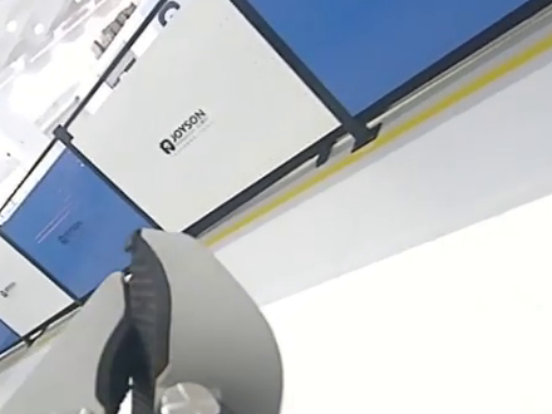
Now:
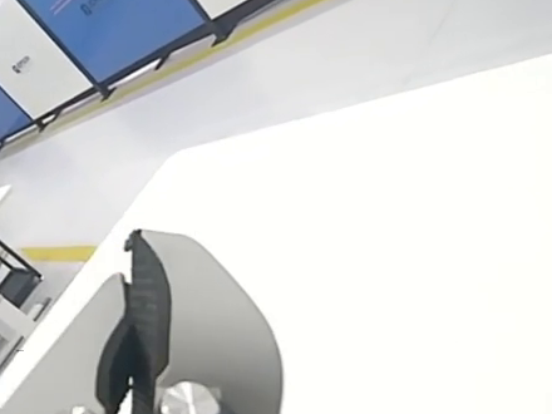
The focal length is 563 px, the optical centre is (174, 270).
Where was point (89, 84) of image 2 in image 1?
[71, 300]
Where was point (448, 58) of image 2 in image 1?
[372, 249]
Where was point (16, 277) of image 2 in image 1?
out of view
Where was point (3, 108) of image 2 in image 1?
out of view
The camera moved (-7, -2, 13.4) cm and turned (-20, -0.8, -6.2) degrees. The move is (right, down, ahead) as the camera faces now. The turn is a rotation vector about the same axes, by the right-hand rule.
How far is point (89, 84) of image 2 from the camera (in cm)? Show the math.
Match in image 1: (71, 300)
Lens distortion: small
Corrected for the turn = (71, 300) rotated by (20, 0.8, 6.2) degrees = (83, 87)
Parallax in x = 83 − 89 = -6 px, too small to triangulate
Depth ≈ 415.7 cm
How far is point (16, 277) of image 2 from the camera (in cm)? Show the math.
Match in image 1: out of view, so can't triangulate
Depth ≈ 268.4 cm
